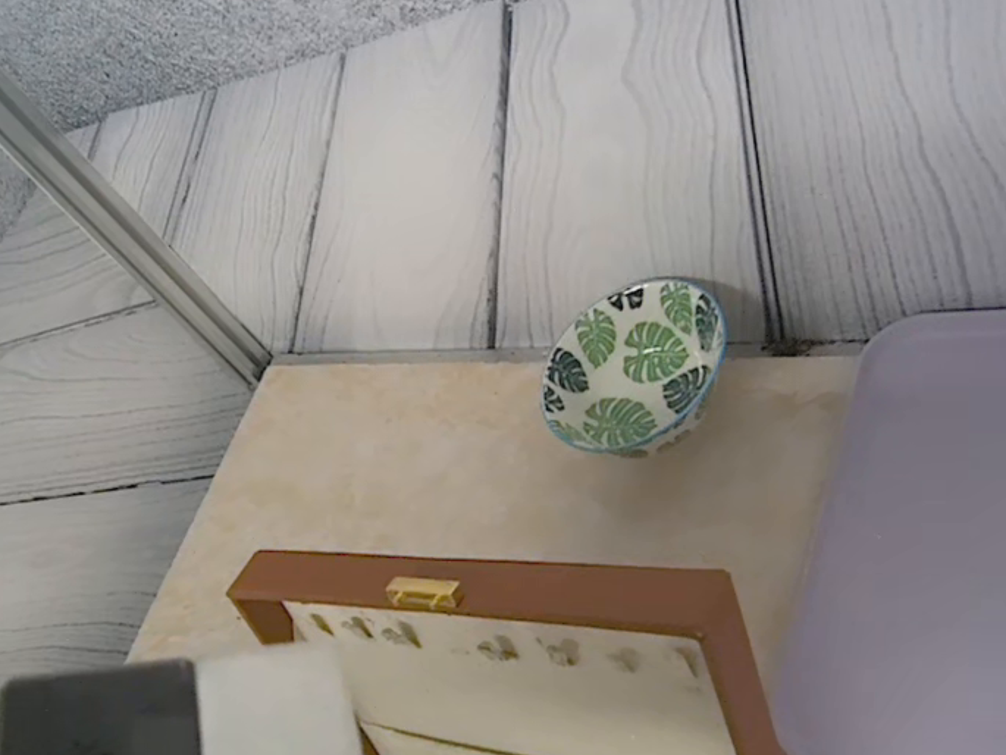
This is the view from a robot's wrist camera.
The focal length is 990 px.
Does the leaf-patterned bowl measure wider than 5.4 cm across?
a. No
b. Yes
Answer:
b.
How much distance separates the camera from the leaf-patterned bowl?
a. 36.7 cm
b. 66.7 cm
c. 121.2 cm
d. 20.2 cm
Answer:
b.
